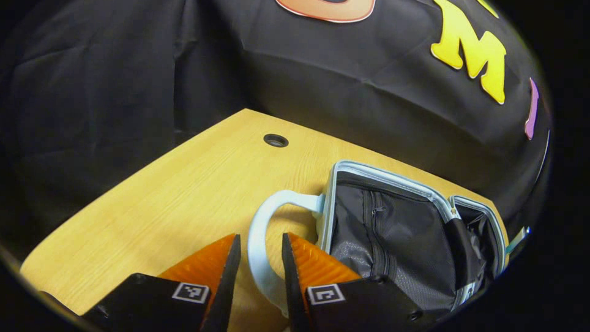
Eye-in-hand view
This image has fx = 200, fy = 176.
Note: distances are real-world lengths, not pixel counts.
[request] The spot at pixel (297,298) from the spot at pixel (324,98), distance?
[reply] roughly 46.1 centimetres
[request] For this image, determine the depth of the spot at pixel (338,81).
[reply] roughly 41.5 centimetres
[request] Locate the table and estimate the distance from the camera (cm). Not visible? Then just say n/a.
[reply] (172,201), 18.3 centimetres
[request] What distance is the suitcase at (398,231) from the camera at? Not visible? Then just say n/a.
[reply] roughly 21.5 centimetres
